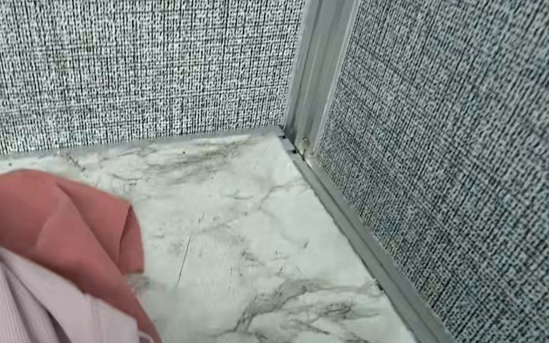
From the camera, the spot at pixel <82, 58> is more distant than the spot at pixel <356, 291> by 0.061 meters.
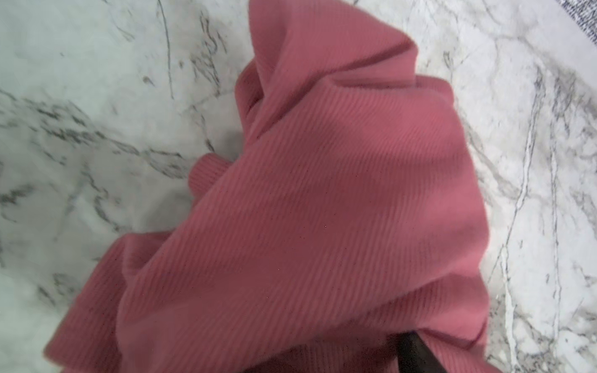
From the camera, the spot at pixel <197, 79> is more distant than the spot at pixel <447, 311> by 0.056 meters.
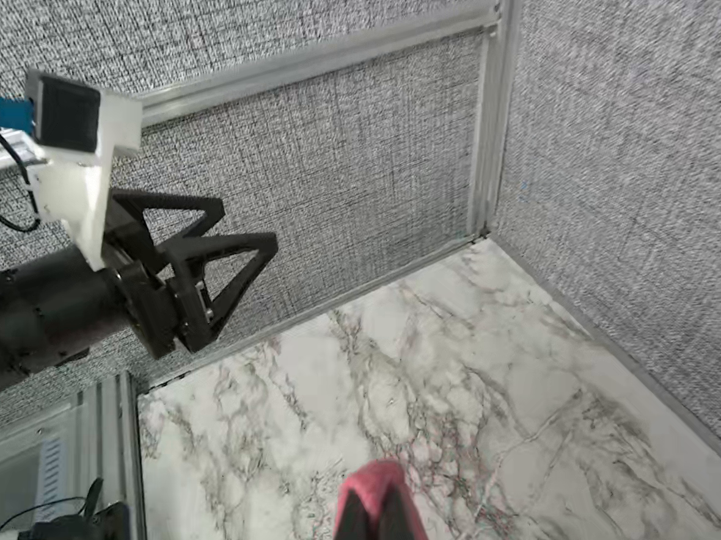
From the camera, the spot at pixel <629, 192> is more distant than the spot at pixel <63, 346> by 0.290 meters.
